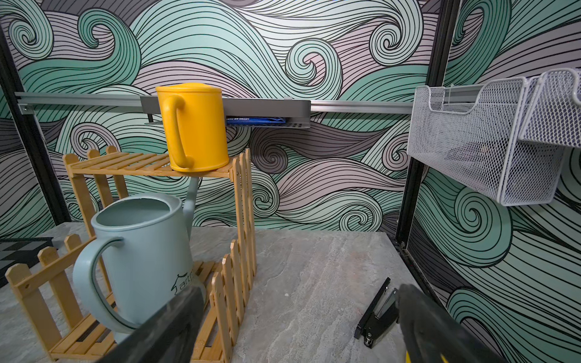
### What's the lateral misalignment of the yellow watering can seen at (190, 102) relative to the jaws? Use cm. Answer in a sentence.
The off-center distance of the yellow watering can seen at (190, 102) from the gripper centerline is 15.4 cm left.

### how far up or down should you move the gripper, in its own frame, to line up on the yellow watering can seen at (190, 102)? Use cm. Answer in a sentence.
From the hand camera's perspective, the yellow watering can seen at (190, 102) is offset from the gripper centerline by 4.9 cm up.

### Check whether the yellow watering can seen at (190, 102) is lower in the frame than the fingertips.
No.

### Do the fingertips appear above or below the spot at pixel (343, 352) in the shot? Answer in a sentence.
The fingertips appear above the spot at pixel (343, 352) in the shot.

